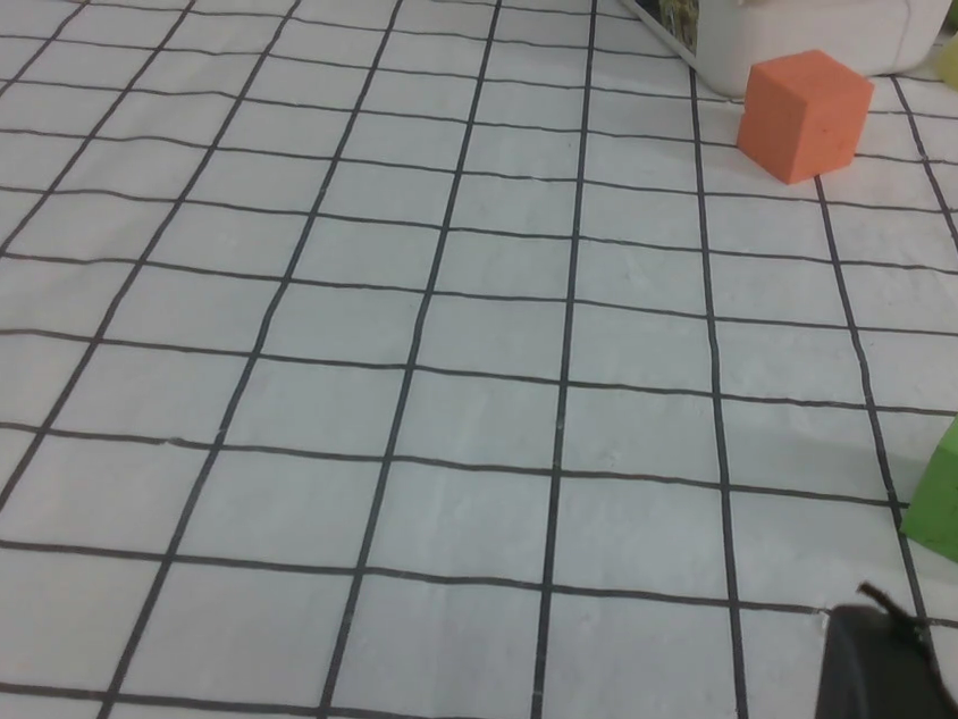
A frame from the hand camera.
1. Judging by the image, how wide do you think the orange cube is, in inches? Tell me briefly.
1.8 inches or so.
